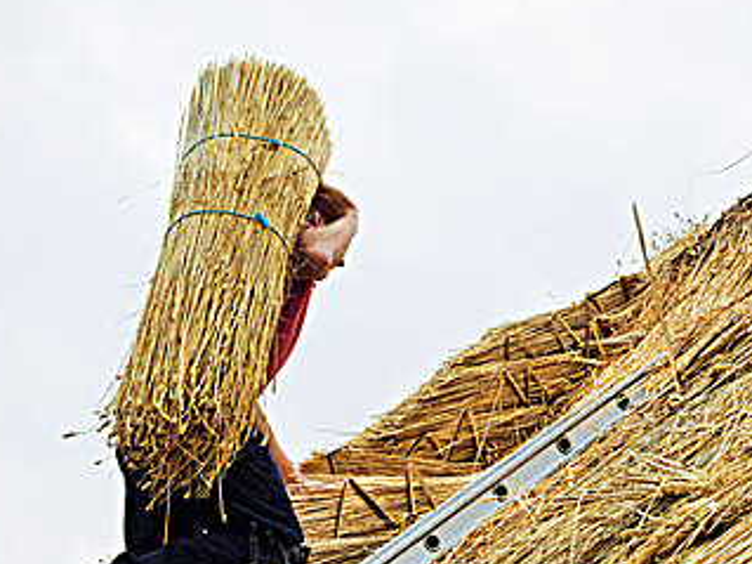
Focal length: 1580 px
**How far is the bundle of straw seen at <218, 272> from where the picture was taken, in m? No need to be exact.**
3.20 meters

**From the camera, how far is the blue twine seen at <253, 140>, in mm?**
3400 millimeters

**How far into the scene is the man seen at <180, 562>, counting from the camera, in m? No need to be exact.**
3.19 meters

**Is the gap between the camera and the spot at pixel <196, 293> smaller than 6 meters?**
Yes

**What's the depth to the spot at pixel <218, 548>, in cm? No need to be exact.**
321 centimeters

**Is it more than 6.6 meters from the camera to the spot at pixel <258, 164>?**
No

